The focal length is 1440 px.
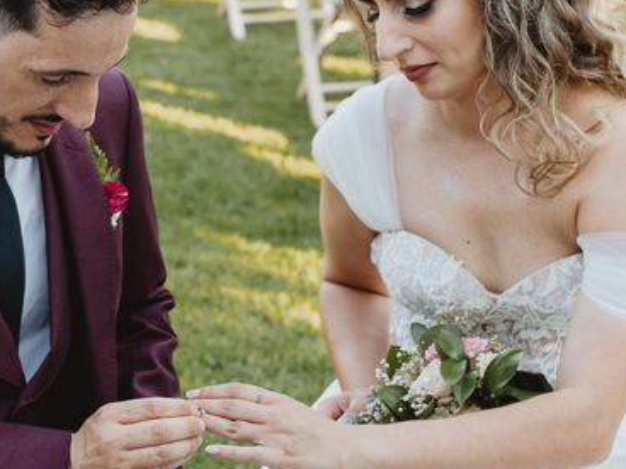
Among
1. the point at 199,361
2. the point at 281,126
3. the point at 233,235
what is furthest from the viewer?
the point at 281,126

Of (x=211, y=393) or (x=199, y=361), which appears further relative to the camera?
(x=199, y=361)

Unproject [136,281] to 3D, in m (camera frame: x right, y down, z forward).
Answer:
(-0.34, 0.09, 2.78)

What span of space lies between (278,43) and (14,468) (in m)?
6.70

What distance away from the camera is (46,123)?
7.48ft

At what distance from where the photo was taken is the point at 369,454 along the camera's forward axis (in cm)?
237

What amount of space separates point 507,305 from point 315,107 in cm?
456

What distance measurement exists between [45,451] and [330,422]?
47 centimetres

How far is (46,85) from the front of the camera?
2232 mm

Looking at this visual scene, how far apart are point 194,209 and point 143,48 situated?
2711mm

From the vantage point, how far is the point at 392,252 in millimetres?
2793

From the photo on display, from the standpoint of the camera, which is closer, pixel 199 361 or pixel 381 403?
pixel 381 403

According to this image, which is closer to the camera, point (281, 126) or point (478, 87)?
point (478, 87)

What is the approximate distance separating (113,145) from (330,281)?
2.15ft

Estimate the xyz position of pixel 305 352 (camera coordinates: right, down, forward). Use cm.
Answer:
(-3, 39, 474)

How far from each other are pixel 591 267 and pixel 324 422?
1.75 feet

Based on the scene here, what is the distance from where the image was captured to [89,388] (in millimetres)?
2562

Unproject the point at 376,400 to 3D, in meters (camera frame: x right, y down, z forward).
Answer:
(0.11, 0.29, 2.56)

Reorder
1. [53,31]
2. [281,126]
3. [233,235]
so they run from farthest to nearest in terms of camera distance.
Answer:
[281,126]
[233,235]
[53,31]

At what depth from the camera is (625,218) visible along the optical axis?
8.10ft

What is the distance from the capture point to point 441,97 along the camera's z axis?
2541 mm

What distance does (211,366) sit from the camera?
15.2 feet

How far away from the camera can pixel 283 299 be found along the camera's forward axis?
5.14 m
